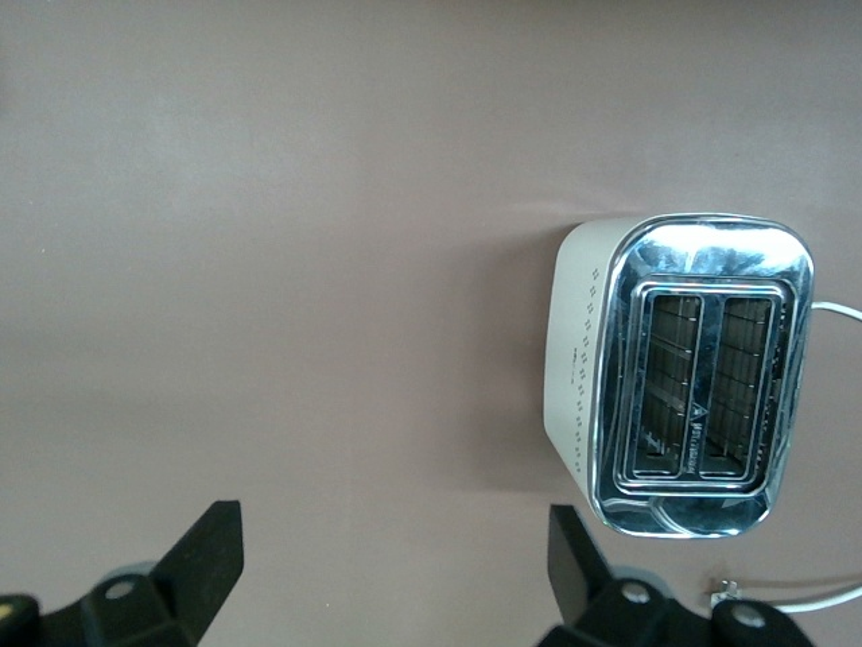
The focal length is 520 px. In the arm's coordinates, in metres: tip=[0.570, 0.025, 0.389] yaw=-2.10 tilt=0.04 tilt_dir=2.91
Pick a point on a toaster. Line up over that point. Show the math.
Toaster: at (680, 316)
Going straight down, the gripper lands at: (416, 327)
Gap right in the image ≈ 0.196 m
Gap up in the image ≈ 0.031 m
Image right, in the arm's axes = (cos(yaw), sin(yaw)) = (cos(-2.10), sin(-2.10)) = (-0.505, -0.863)
Image up, in the arm's axes = (-sin(yaw), cos(yaw)) = (0.863, -0.505)
Move = gap right · image right + gap up · image up = 0.196 · (-0.505, -0.863) + 0.031 · (0.863, -0.505) = (-0.072, -0.185) m
Target = tip + move = (0.570, 0.025) + (-0.072, -0.185) = (0.498, -0.160) m
Distance to move = √((-0.072)² + (-0.185)²) = 0.199 m
Lined up before the move (within 0.02 m)? 0.199 ≥ 0.02, so no
